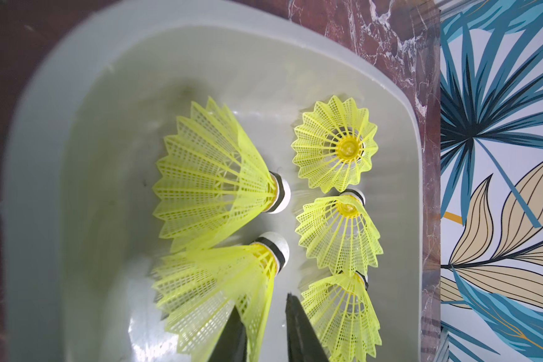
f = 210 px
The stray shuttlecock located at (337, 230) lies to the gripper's right.
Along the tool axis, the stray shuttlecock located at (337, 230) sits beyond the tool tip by 8.1 centimetres.
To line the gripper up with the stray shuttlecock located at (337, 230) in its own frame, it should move 5.9 centimetres right and 2.4 centimetres down.
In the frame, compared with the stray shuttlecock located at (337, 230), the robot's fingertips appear lower.
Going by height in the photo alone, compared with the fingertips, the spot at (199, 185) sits higher.
